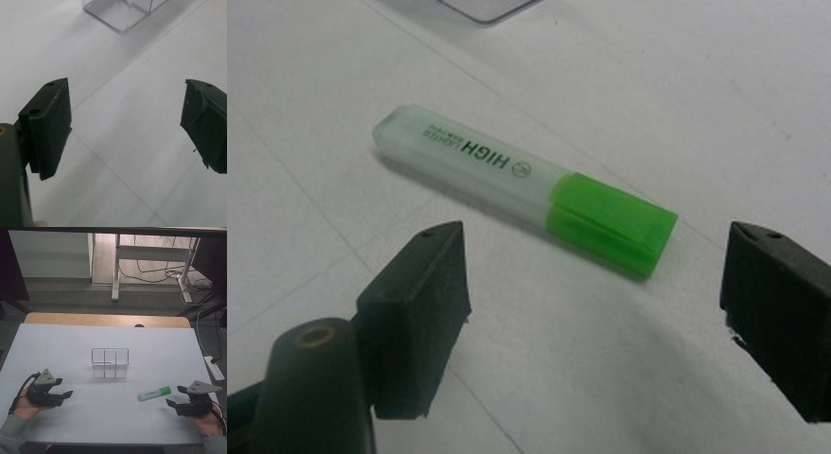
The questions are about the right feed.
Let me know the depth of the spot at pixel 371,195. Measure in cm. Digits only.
16.3

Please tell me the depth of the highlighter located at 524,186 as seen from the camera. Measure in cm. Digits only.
14.5

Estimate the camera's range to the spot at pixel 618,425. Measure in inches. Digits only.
4.5

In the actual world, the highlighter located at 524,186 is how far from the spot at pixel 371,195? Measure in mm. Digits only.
62

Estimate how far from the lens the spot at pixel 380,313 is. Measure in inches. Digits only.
2.7

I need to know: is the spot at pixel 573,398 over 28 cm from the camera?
no

